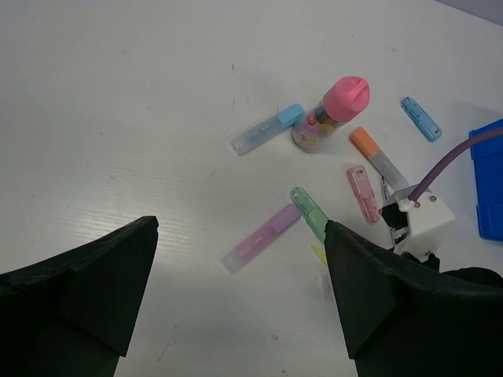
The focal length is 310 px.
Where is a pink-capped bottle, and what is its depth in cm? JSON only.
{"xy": [348, 97], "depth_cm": 31.5}
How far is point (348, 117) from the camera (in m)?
0.338
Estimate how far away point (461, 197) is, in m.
0.499
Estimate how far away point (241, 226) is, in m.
0.386
